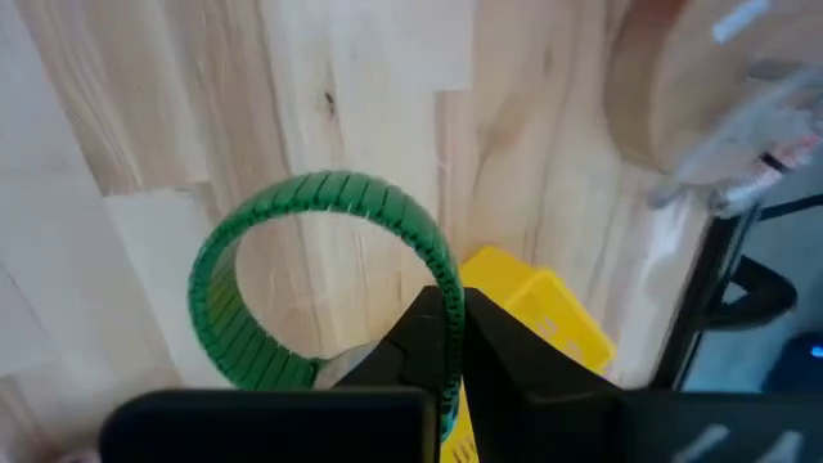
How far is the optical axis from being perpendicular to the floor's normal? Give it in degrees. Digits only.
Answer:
55
